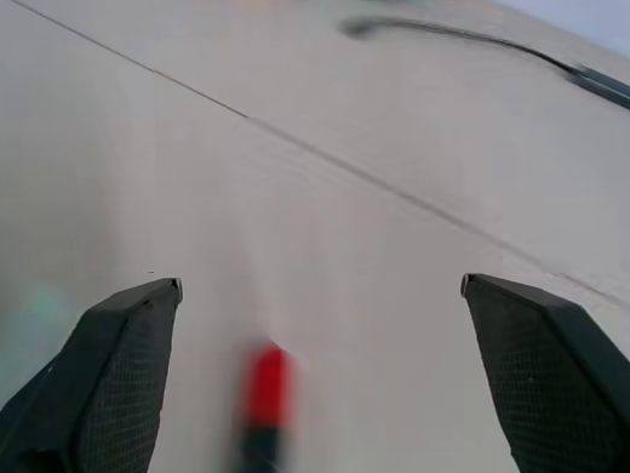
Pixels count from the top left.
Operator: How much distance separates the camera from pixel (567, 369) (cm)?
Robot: 6.6 centimetres
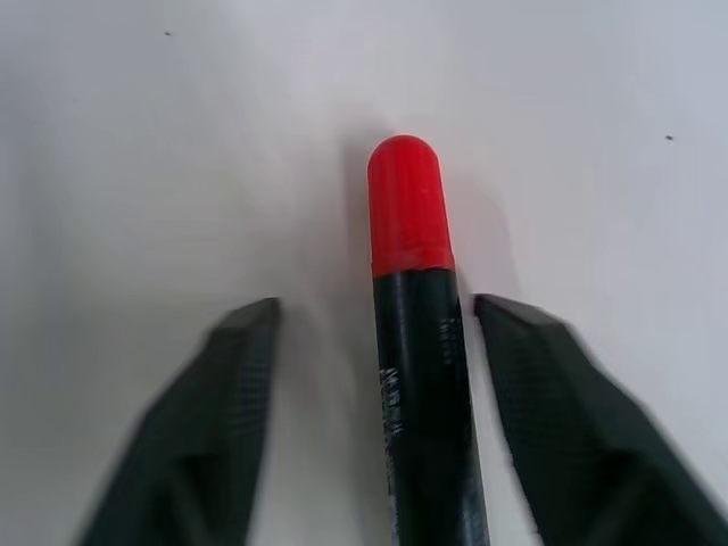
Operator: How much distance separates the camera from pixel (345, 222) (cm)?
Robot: 11.0 centimetres
